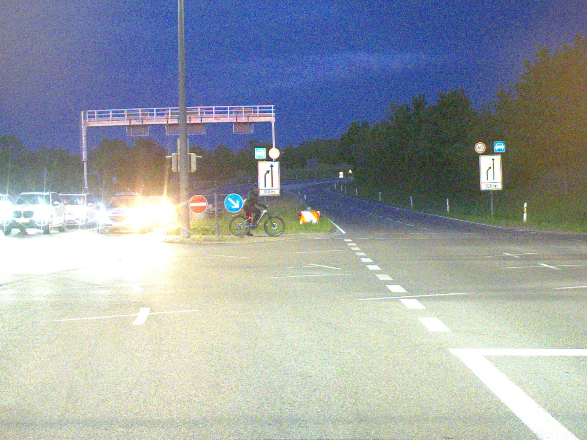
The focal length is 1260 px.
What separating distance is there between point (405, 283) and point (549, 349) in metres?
9.60

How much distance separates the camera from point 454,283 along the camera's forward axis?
2191 cm

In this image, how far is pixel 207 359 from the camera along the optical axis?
11.8 meters

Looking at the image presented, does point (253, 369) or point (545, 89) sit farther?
point (545, 89)

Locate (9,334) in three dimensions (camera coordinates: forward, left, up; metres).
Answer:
(13.82, 3.11, -1.25)

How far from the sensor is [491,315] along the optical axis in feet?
53.1

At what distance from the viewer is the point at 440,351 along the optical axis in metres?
12.4

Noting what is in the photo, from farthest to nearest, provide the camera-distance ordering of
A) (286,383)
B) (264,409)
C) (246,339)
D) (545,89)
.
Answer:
(545,89), (246,339), (286,383), (264,409)

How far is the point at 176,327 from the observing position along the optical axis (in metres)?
14.6

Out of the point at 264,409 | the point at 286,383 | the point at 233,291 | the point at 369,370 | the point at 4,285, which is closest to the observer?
the point at 264,409

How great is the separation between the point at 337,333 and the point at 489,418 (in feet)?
17.7

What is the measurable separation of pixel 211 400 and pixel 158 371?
1650mm

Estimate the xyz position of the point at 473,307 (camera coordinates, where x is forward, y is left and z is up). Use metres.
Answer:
(17.36, -2.48, -1.21)

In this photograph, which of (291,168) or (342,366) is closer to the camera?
(342,366)

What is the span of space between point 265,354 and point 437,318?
166 inches

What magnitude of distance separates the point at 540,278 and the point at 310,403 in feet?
49.9

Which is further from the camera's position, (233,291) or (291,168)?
(291,168)

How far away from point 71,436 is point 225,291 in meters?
12.2

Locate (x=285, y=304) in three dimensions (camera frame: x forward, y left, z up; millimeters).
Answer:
(17785, 113, -1195)

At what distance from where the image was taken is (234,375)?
1071cm

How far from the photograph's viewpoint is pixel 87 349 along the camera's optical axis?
12.5 meters

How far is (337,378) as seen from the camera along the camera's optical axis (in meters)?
10.5

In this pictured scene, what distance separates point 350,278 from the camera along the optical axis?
2335cm
